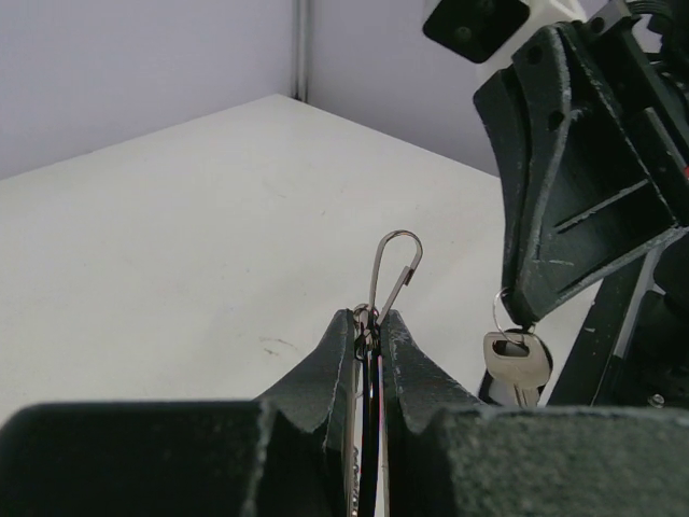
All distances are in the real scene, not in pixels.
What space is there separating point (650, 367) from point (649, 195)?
346 millimetres

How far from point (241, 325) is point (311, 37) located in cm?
67.8

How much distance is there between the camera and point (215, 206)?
0.629 metres

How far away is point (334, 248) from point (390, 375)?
0.486 metres

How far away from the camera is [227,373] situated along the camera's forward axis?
0.421 metres

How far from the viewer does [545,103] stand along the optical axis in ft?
0.612

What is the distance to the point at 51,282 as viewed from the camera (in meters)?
0.497

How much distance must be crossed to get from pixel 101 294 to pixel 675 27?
0.513m

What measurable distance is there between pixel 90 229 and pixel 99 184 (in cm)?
10.7

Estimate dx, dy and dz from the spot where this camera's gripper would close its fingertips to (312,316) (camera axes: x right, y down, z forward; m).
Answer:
(-0.041, 0.039, 0.333)

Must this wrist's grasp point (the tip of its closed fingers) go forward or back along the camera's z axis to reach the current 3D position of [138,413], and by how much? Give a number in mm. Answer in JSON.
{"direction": "back", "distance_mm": 114}

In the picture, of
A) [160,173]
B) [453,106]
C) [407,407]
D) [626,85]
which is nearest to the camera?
[407,407]

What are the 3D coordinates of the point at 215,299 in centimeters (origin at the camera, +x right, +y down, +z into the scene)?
(-13.2, 4.3, 49.2)

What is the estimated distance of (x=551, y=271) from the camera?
0.167m

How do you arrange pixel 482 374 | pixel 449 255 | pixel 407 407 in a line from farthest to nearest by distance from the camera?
pixel 449 255, pixel 482 374, pixel 407 407

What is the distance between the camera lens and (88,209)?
1.979ft

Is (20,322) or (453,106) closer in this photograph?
(20,322)

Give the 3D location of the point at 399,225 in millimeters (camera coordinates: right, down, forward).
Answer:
(75, -44, 622)

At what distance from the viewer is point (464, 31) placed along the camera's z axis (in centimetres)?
23.2

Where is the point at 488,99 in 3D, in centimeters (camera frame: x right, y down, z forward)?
(6.8, -7.5, 21.8)

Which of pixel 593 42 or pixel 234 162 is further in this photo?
pixel 234 162

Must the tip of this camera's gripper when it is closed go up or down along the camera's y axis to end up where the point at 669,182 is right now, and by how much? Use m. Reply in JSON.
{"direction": "up", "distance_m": 0.051}

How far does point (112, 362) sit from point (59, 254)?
7.15 inches

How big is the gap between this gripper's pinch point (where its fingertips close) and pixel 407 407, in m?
0.081

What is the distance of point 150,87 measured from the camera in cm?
74.9

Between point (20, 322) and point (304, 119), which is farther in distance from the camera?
point (304, 119)

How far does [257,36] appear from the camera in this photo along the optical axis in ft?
2.834
